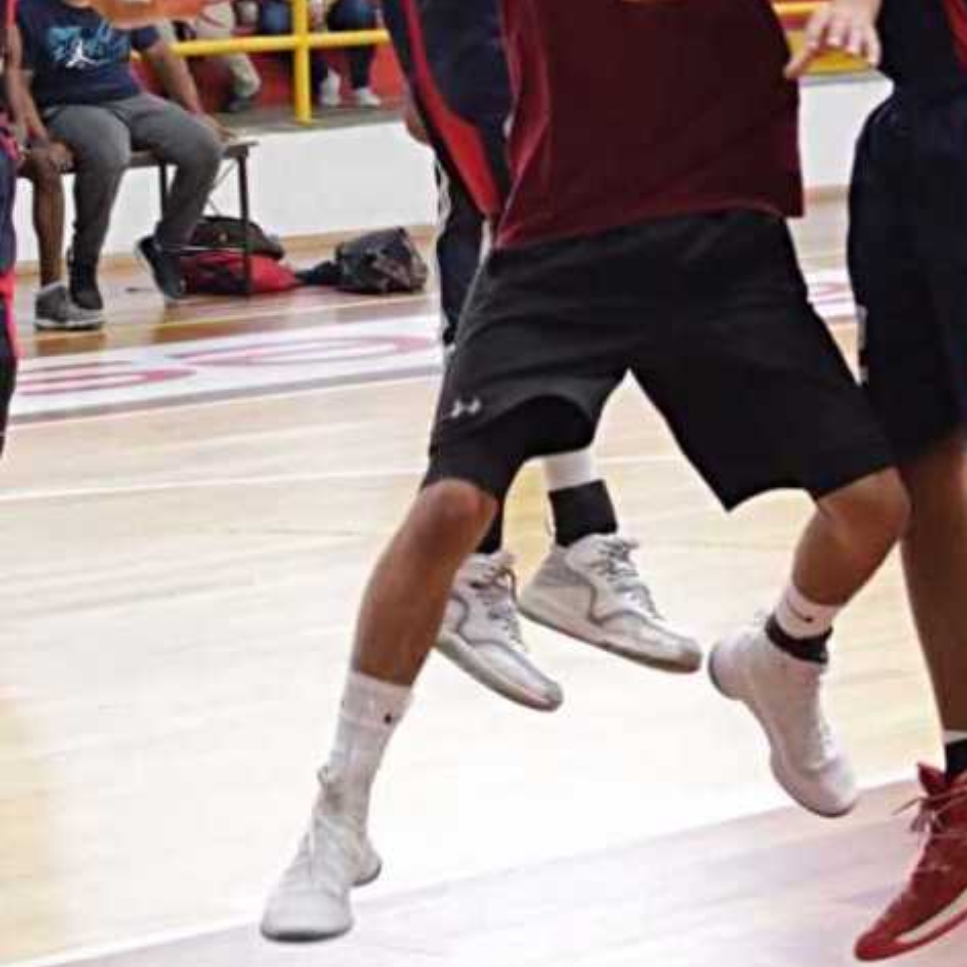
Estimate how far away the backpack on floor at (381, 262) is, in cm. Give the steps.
Edge pixels: (334, 264), (426, 264)
True size ≈ 33.5 cm
Size in the image = 426 - 334 = 92 px
Focal length ≈ 3300 px
Distance = focal length × true size / size in the image = 3300 × 33.5 / 92 = 1201.6 cm
